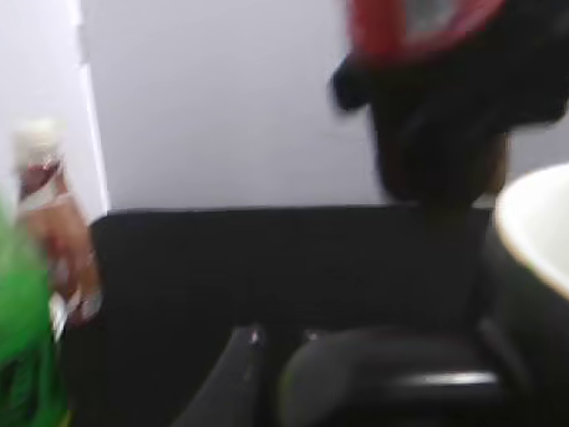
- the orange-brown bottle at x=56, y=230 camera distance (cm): 45
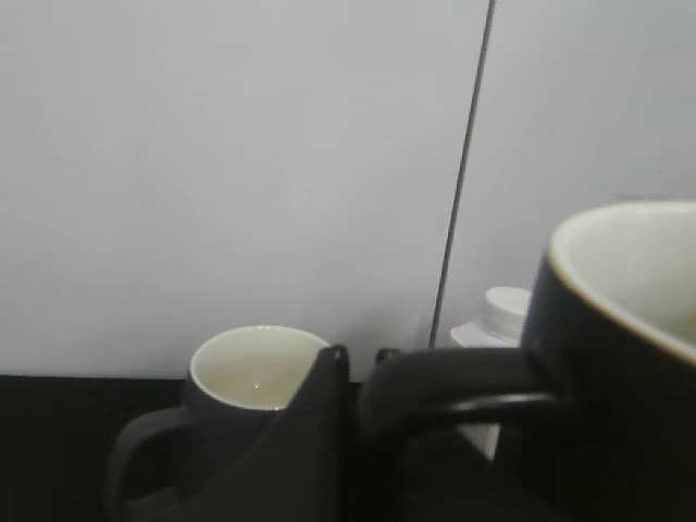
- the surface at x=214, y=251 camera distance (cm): 43
